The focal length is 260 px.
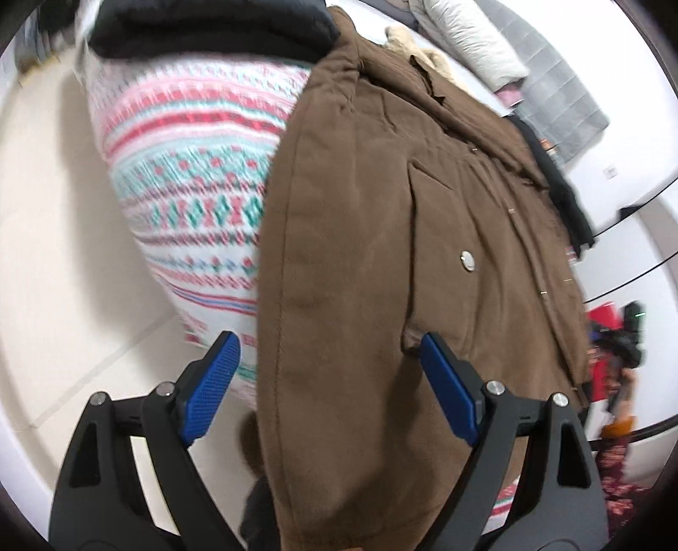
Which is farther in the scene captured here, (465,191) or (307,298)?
(465,191)

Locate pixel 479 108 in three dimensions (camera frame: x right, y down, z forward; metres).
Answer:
(0.287, -0.320, 0.369)

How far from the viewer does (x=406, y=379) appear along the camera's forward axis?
113 millimetres

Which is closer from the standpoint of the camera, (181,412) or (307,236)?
(181,412)

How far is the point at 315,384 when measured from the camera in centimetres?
9.7

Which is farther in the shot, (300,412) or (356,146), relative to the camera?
(356,146)

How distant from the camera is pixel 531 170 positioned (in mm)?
363

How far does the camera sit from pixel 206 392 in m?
0.077

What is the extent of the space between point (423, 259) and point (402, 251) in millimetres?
14

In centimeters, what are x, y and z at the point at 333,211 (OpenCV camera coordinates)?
(0.1, -3.0, 12.4)

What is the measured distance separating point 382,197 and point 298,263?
0.072 m

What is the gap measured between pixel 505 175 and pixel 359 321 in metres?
0.356

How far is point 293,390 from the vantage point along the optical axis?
0.092 m

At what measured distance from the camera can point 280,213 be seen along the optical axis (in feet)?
0.382

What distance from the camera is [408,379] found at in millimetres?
114

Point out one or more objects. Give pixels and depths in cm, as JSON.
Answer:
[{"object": "brown coat", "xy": [382, 211], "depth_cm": 14.4}]

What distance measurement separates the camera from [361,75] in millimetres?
213

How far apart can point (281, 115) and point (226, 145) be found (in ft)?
0.174
